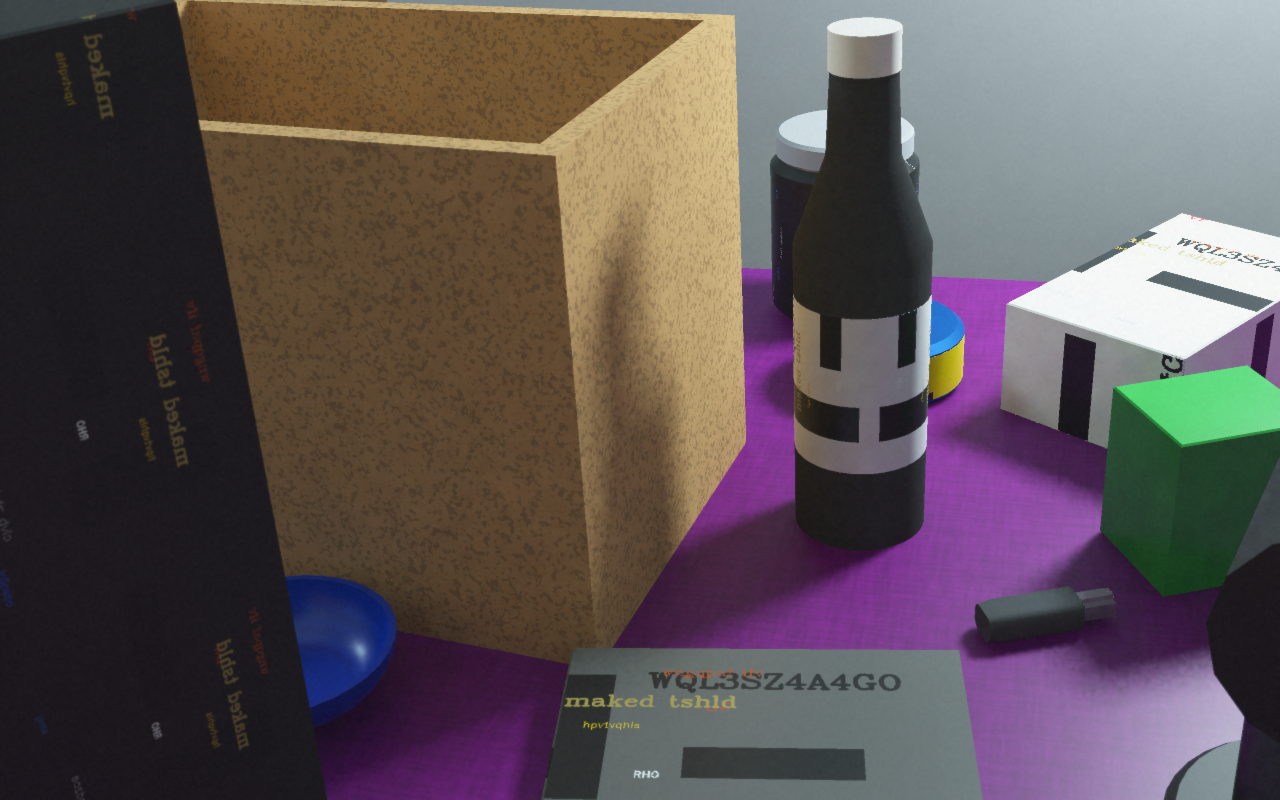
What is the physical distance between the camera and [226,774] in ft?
1.47

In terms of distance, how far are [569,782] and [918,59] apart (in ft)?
2.60

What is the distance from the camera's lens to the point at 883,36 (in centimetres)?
62.0

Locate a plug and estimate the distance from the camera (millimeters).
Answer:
[1041, 613], 640 millimeters

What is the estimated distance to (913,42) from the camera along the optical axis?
47.10 inches

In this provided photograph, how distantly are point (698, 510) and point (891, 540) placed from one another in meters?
0.09

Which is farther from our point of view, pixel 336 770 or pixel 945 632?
pixel 945 632

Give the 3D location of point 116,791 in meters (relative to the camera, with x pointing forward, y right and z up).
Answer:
(0.425, -0.142, -0.106)

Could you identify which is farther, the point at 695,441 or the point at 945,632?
the point at 695,441

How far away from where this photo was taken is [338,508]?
2.150 ft

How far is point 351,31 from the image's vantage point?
2.526ft

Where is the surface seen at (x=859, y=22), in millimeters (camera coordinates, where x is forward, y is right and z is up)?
(639, 89, 154)

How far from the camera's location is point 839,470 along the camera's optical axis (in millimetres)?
695

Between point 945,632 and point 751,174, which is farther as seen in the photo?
point 751,174

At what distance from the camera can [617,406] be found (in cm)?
62.8

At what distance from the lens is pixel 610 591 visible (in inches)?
25.41

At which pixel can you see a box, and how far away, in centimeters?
(1142, 322), 76.5 centimeters

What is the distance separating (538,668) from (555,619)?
23 millimetres

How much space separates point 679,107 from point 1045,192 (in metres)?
0.65
